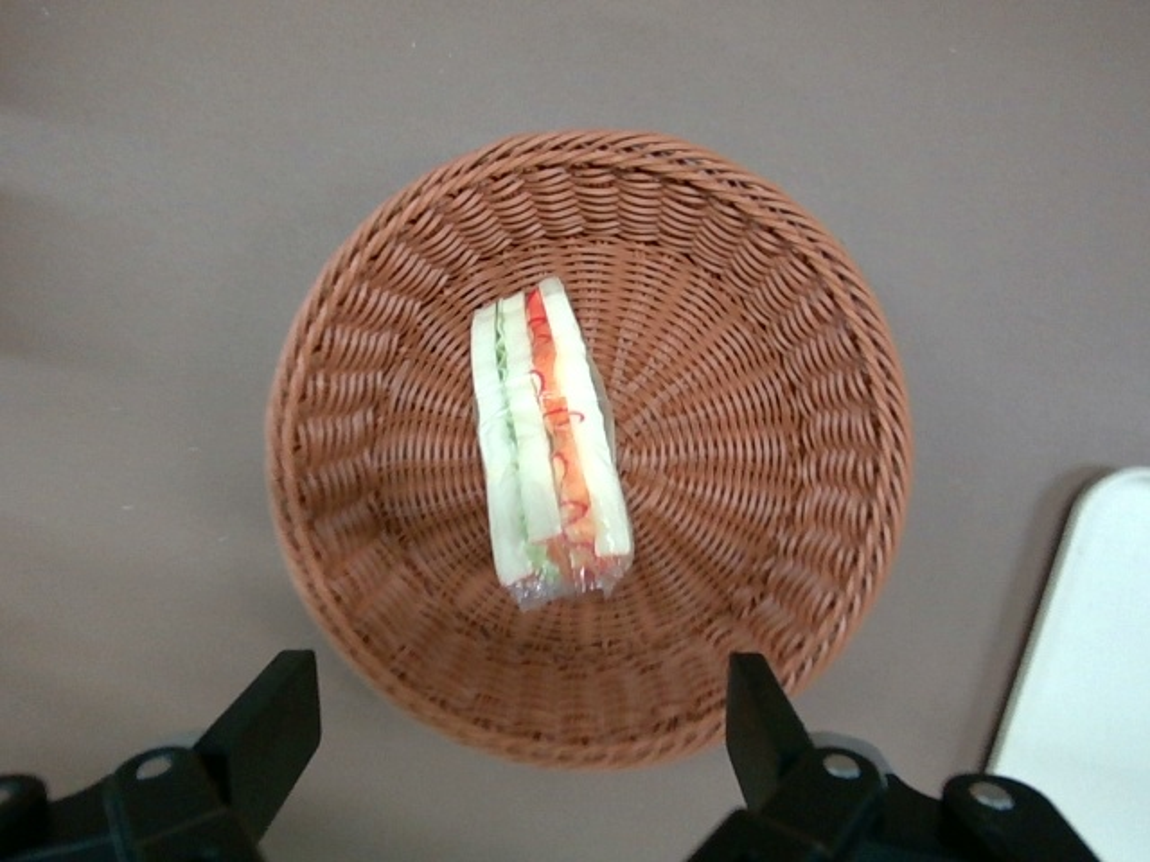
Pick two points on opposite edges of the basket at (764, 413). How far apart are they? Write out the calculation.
True size ~ 29.1 cm
Edges: (319, 620), (858, 273)
Apparent size = sqrt((858 - 319)**2 + (620 - 273)**2) = 641 px
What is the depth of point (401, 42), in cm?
35.3
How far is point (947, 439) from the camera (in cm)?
37.2
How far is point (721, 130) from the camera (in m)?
0.36
